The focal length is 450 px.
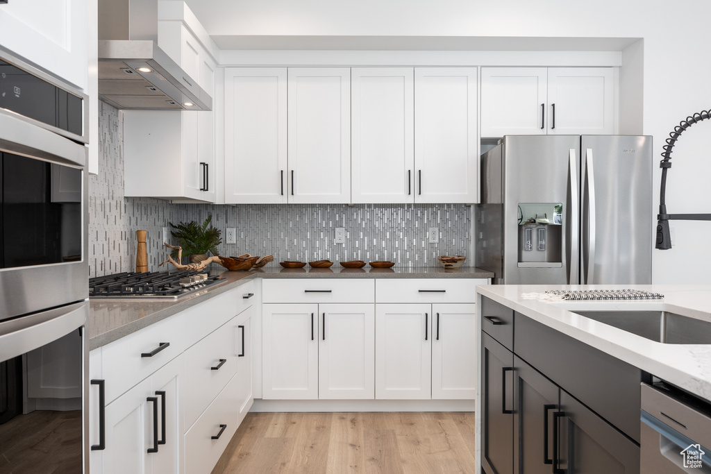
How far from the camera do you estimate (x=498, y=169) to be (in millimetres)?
2799

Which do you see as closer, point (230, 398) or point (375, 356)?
point (230, 398)

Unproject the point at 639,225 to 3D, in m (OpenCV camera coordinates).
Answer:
(1.67, -0.07, 2.66)

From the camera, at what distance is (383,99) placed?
10.0 feet

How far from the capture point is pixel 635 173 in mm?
2658

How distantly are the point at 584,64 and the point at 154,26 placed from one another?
2.66m

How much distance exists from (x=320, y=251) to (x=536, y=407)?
2.24 meters

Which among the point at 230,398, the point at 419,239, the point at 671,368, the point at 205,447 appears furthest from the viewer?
the point at 419,239

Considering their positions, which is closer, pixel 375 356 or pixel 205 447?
pixel 205 447

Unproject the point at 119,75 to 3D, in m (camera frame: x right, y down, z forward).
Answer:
(-0.97, -0.67, 1.86)

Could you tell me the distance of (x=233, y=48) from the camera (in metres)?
3.05

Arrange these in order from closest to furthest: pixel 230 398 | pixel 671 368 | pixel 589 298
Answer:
pixel 671 368 → pixel 589 298 → pixel 230 398

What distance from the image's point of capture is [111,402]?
3.87 feet

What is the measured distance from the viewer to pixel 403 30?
284 centimetres

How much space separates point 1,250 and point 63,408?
343 millimetres

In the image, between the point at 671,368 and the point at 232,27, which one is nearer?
the point at 671,368

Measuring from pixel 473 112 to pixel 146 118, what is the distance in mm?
2037

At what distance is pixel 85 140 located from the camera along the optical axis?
37.0 inches

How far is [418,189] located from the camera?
3061mm

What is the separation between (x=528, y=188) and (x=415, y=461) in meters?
1.64

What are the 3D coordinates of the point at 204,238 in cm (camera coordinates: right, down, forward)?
(-105, 1, 314)

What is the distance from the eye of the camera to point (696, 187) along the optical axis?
2836 mm

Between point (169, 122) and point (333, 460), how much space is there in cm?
200
